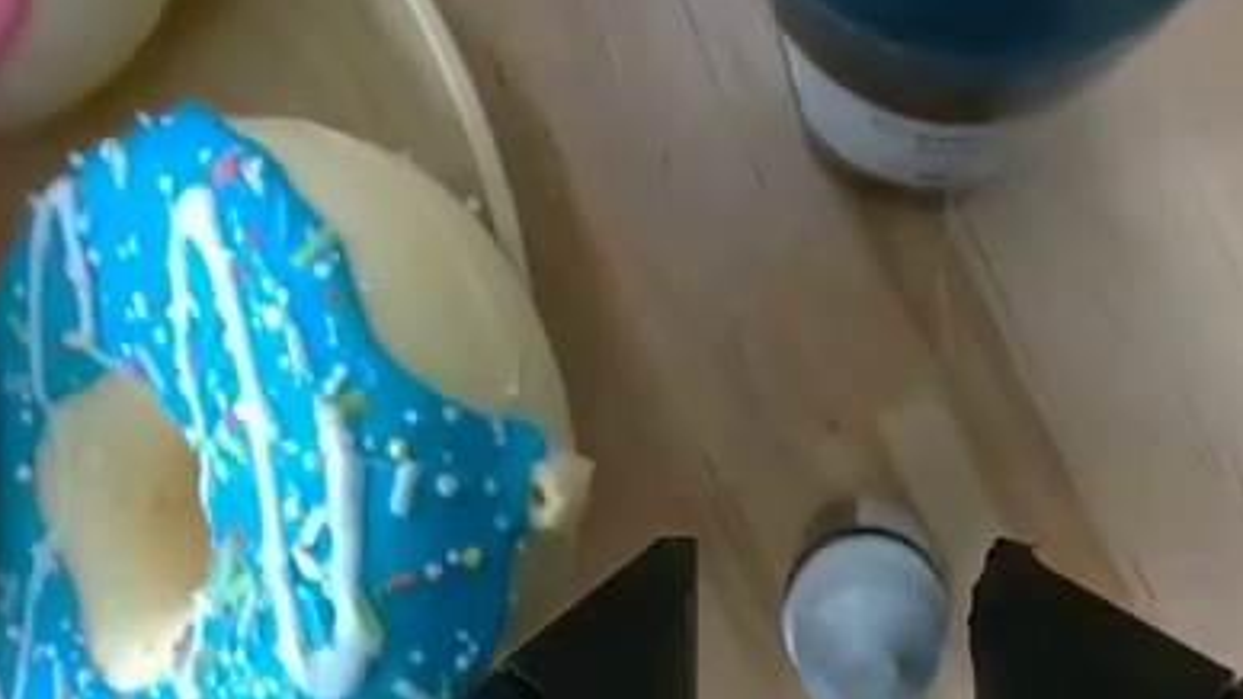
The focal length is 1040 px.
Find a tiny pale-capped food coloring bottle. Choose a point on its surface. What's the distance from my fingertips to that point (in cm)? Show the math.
Where the fingertips would meet: at (854, 597), depth ≈ 11.0 cm
Tiny pale-capped food coloring bottle: at (863, 620), depth ≈ 10.2 cm
Ahead = object depth - fingertip depth = 10.2 - 11.0 = -0.8 cm
Right of the fingertips ≈ 0.0 cm
Down from the fingertips ≈ 0.1 cm
Distance = sqrt(ahead^2 + right^2 + down^2) = sqrt((-0.8)^2 + 0.0^2 + 0.1^2) = 0.8 cm
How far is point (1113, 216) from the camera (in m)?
0.135
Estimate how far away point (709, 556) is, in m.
0.144
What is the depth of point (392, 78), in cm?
13.5
